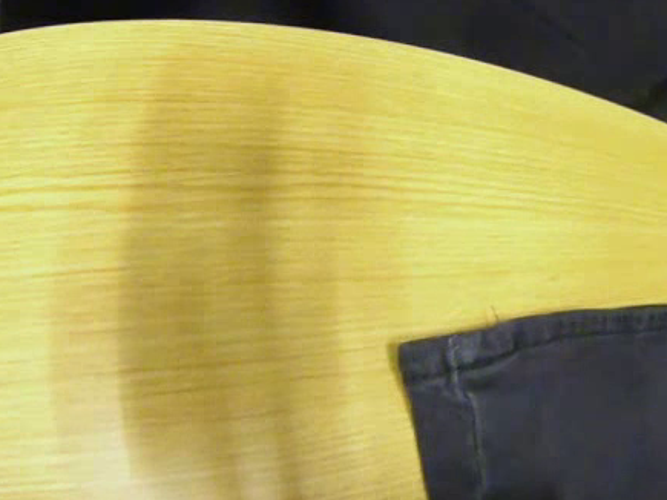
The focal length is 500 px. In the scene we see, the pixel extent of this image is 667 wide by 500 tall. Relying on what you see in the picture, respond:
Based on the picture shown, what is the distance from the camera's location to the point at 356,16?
0.640 m

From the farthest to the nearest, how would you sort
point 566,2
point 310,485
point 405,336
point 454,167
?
point 566,2 → point 454,167 → point 405,336 → point 310,485

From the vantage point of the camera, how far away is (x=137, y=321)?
0.491ft

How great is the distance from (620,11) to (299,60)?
1.643 feet

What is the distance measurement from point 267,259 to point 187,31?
0.127 m

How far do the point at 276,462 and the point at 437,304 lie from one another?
0.291 feet

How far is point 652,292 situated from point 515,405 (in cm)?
12.4

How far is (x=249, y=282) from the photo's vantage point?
6.50 inches

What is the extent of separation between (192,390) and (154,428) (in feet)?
0.062

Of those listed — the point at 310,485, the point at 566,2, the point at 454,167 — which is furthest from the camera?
the point at 566,2

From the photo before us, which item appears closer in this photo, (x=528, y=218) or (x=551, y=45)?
(x=528, y=218)

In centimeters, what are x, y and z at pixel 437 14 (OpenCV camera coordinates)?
(10.3, -36.5, 59.2)

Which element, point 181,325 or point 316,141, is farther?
point 316,141

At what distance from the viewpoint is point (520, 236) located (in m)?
0.207

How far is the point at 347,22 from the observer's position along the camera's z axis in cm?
66.0

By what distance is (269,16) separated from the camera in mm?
670

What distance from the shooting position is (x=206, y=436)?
0.142 m

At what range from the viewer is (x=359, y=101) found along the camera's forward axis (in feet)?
0.682

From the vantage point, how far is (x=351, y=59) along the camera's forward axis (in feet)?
0.710

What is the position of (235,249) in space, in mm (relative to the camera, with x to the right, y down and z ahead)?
(-34, -1, 168)

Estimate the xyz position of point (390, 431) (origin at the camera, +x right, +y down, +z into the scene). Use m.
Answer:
(0.017, 0.070, 0.158)

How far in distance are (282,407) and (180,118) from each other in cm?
12.4

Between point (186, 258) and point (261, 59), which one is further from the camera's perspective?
point (261, 59)
